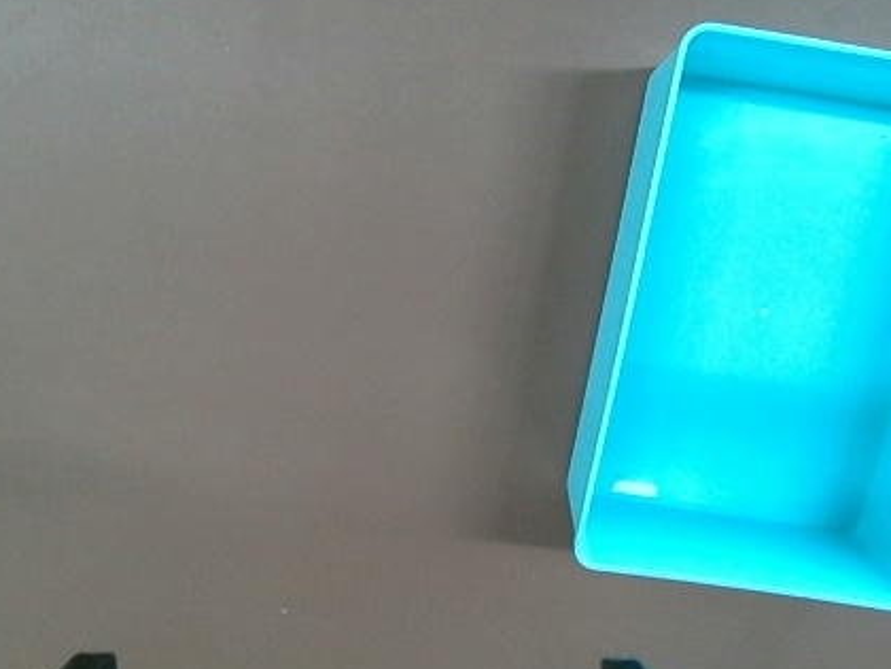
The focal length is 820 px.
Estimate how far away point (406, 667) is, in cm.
64.6
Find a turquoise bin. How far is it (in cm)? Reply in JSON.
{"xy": [847, 228], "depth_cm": 55.3}
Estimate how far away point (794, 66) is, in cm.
47.6
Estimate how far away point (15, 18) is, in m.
0.534
